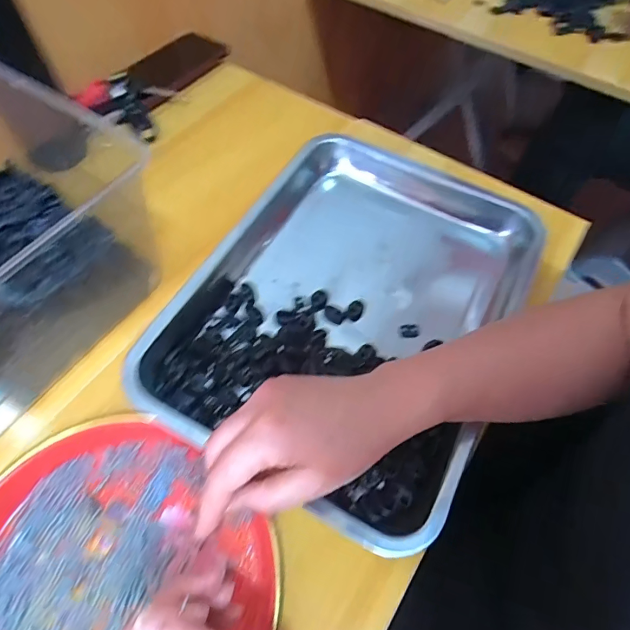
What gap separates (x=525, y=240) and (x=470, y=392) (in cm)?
24.7

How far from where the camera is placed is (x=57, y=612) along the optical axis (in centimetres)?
28.9

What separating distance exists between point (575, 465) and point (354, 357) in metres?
0.180

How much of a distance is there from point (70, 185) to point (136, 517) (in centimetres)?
39.2

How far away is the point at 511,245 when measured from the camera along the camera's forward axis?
0.456 m

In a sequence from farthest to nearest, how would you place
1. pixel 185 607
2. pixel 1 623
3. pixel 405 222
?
pixel 405 222 > pixel 1 623 > pixel 185 607

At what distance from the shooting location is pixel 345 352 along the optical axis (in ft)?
1.259

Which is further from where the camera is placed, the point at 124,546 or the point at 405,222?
the point at 405,222

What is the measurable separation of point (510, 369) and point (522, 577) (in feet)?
0.478

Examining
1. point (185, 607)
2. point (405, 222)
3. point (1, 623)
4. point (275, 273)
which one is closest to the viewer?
point (185, 607)

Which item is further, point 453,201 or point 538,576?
point 453,201

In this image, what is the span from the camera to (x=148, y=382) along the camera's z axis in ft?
1.173

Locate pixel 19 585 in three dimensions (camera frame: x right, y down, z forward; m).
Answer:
(-0.203, 0.186, 0.295)

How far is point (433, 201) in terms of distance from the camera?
480 mm

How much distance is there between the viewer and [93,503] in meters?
0.324

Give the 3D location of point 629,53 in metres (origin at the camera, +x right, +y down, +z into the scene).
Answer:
(0.650, -0.539, 0.889)

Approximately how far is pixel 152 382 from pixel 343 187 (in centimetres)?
30.4

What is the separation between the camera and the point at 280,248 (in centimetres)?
46.4

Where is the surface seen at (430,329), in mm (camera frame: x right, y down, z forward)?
(110, 14, 409)

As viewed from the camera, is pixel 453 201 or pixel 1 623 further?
pixel 453 201

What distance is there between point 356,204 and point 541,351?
28.5cm

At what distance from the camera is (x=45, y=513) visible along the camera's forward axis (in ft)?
1.041

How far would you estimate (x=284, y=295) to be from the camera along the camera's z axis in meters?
0.424
